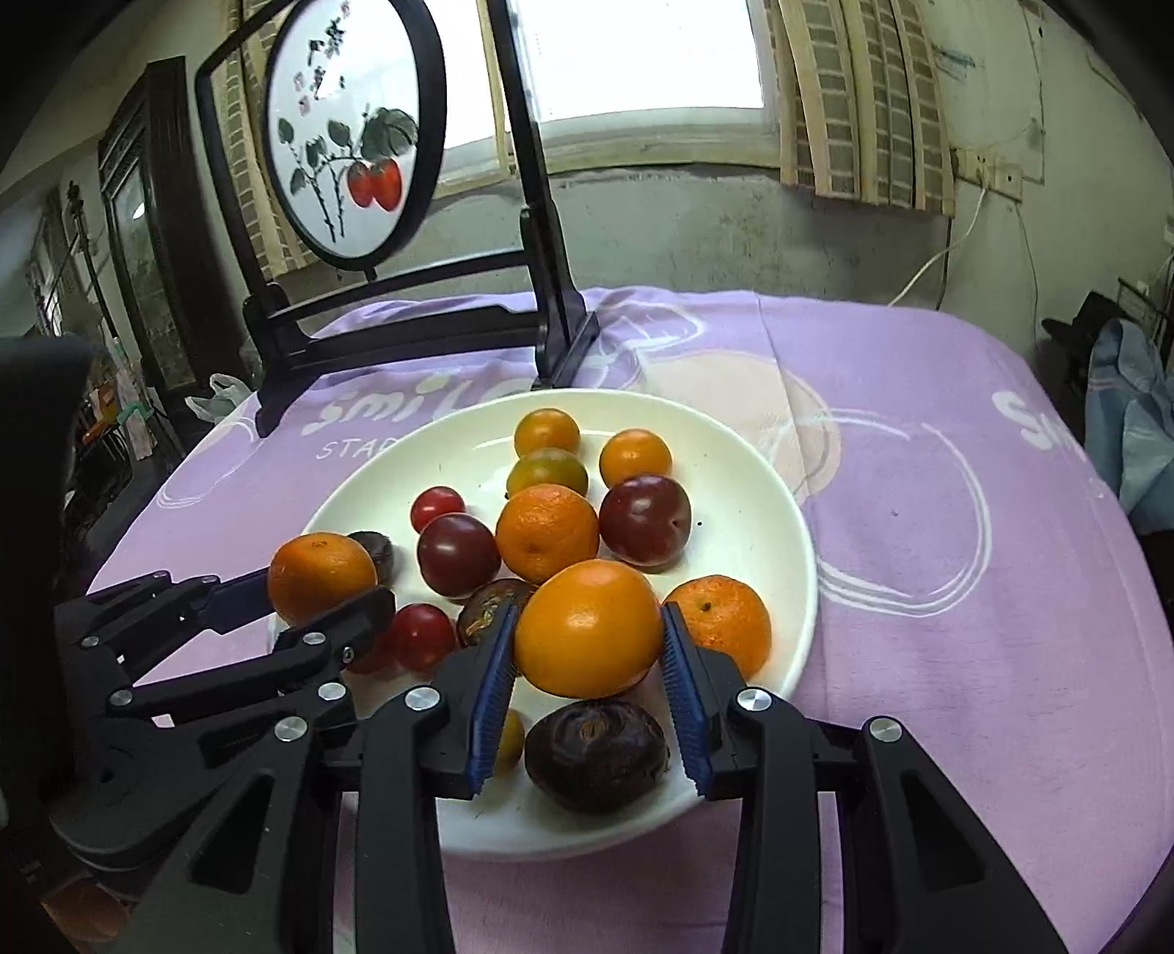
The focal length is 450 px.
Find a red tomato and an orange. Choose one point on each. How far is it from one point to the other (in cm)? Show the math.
Red tomato: at (438, 501), depth ≈ 22.9 cm
Orange: at (588, 637), depth ≈ 10.0 cm
Gap across the image ≈ 8.5 cm
Depth gap = 22.9 - 10.0 = 12.9 cm
Distance = sqrt(gap across the image^2 + depth gap^2) = sqrt(8.5^2 + 12.9^2) = 15.4 cm
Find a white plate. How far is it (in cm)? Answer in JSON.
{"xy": [752, 534], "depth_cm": 19.9}
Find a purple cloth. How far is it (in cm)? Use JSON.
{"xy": [910, 488], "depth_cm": 20.7}
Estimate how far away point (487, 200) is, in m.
0.821
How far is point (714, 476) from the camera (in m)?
0.227
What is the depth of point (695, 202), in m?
0.747
